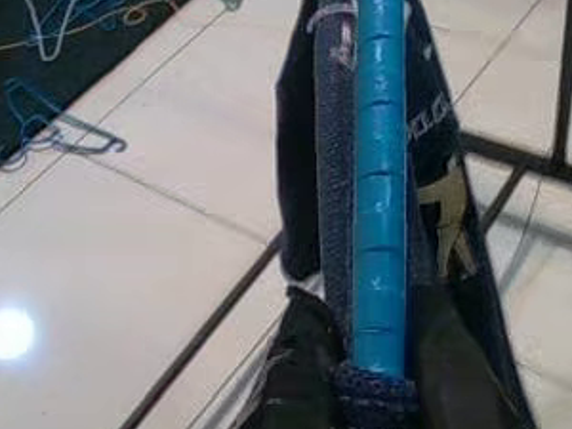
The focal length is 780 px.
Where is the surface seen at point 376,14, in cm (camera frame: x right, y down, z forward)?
(1.3, -2.9, 11.6)

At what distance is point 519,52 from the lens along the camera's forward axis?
128.7 cm

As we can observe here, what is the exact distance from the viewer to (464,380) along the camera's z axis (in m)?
0.078

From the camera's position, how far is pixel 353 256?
0.319 ft

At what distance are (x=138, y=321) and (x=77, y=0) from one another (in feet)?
2.515

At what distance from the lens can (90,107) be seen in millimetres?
1312

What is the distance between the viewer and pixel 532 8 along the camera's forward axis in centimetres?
135.6

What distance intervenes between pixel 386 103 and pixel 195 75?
125.4 centimetres

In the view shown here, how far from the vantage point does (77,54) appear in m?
1.404

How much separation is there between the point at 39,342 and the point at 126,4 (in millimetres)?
730

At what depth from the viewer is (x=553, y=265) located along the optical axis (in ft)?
3.298

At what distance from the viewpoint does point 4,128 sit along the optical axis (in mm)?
1299

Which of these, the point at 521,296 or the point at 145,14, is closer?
the point at 521,296

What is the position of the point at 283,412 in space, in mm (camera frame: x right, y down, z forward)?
(0, 19, 72)

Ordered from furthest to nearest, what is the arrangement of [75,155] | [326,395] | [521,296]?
[75,155]
[521,296]
[326,395]

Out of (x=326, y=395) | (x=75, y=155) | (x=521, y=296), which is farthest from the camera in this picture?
(x=75, y=155)

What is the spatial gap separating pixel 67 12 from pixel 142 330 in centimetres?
75.5

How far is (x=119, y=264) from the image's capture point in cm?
108.7

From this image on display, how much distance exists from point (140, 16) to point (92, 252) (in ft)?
1.793

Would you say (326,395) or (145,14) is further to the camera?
(145,14)

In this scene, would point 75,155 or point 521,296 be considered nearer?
point 521,296

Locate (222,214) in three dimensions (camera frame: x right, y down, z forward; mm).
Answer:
(-93, 2, 1123)

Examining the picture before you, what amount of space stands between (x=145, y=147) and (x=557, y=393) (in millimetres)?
707
